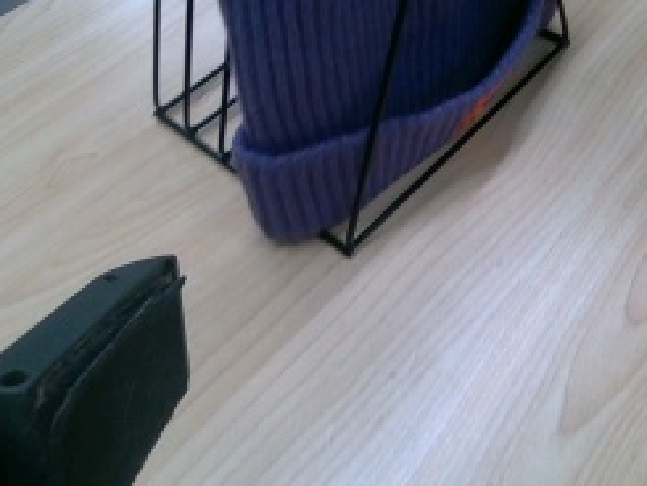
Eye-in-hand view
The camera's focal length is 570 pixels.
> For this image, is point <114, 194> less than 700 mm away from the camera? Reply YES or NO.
YES
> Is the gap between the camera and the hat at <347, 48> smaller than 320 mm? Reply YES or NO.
YES
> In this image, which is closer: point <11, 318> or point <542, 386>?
point <542, 386>
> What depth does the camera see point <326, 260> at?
approximately 269 mm
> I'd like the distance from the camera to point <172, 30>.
approximately 396 mm
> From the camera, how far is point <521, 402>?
approximately 215 mm
